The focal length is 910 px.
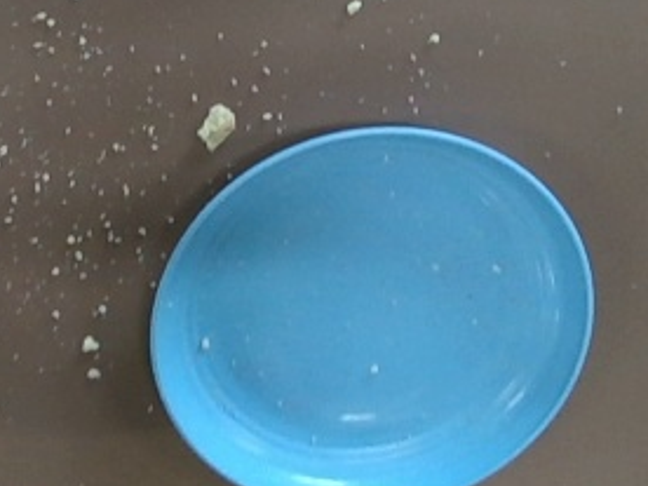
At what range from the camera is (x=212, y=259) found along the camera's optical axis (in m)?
0.404

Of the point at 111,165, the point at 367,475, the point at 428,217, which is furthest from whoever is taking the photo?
the point at 367,475

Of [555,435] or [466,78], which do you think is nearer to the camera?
[466,78]

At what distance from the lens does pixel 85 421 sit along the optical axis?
441 millimetres

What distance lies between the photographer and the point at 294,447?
45.8 centimetres

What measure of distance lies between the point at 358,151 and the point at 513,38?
3.15 inches

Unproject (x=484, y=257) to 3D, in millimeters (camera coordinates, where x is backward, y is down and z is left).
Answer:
(-431, 6, -71)

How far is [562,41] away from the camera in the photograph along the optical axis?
1.321 feet

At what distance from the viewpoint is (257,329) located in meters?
0.430

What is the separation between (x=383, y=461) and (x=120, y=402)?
0.134 m

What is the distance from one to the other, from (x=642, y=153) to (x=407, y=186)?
108 mm

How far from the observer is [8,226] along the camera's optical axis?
0.392 meters

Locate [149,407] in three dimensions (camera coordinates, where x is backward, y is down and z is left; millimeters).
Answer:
(-444, 81, 87)

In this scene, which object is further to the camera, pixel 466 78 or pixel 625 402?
pixel 625 402

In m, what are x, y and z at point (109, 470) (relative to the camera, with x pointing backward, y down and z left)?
(-0.455, 0.116, 0.109)

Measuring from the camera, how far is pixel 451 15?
389 millimetres

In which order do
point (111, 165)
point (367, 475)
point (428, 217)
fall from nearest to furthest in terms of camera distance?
1. point (111, 165)
2. point (428, 217)
3. point (367, 475)

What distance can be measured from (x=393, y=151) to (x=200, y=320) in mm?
117

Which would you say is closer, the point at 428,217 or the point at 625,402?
the point at 428,217

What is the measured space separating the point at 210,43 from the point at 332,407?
0.620 ft

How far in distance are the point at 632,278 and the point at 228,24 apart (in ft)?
0.747

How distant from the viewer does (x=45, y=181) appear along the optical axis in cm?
38.7

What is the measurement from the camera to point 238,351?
1.420 feet
